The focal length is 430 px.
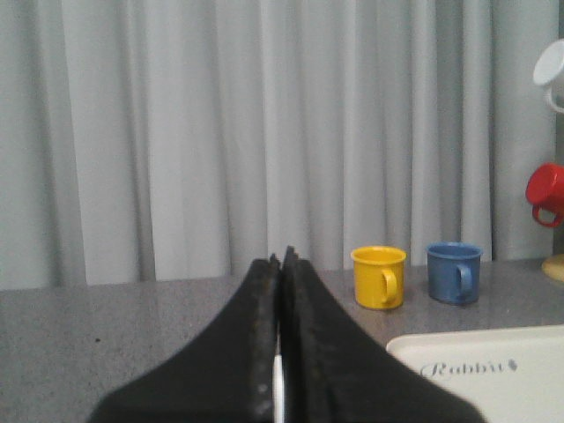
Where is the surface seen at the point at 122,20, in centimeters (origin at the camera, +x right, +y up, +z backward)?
(-26.3, 28.2, -71.8)

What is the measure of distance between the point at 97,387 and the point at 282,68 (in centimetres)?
52.4

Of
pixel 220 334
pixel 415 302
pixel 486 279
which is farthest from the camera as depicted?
pixel 486 279

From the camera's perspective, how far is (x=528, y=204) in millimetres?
750

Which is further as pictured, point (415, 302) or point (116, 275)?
point (116, 275)

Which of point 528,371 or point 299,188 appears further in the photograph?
point 299,188

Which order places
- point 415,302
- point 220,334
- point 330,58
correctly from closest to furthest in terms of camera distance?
point 220,334, point 415,302, point 330,58

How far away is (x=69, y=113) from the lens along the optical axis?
28.71 inches

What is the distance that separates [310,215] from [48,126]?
0.47 meters

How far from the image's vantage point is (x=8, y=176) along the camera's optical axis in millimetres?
725

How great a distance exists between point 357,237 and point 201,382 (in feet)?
2.37

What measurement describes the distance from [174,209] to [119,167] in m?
0.12

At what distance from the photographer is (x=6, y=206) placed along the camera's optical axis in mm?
732

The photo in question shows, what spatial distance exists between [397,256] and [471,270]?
96 mm

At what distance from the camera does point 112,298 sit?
695 millimetres

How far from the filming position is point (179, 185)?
0.74m

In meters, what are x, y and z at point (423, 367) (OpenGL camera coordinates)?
(0.142, -0.177, -0.440)

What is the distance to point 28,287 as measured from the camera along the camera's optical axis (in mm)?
755

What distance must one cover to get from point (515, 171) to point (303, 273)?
2.421 feet

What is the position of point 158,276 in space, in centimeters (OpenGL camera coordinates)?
(-21.9, -14.8, -76.4)

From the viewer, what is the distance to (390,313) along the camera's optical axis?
58.1 cm

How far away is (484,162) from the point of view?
2.427 feet

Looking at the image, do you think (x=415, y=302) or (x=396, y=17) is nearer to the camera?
(x=415, y=302)
